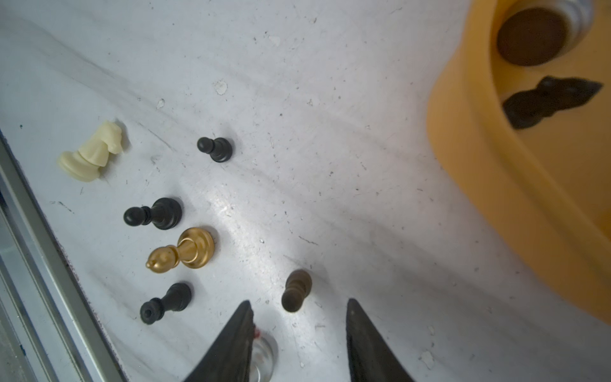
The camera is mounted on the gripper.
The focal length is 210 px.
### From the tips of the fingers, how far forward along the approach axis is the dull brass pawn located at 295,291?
0.016 meters.

